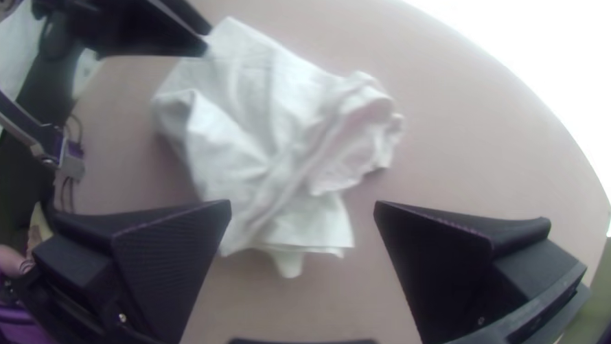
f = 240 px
Out of the spot at (357, 45) and the spot at (319, 292), closest to the camera is the spot at (319, 292).
Out of the spot at (209, 209) and the spot at (319, 291), closest to the camera is the spot at (209, 209).
Measured from the camera, the spot at (333, 303) is 22.2 cm away.
The z-distance from the camera to the spot at (465, 163) is 22.5 cm.
The spot at (359, 288) has a depth from the camera of 22.1 cm.
The spot at (359, 288) lies at a distance from the spot at (319, 291) of about 4.2 cm.
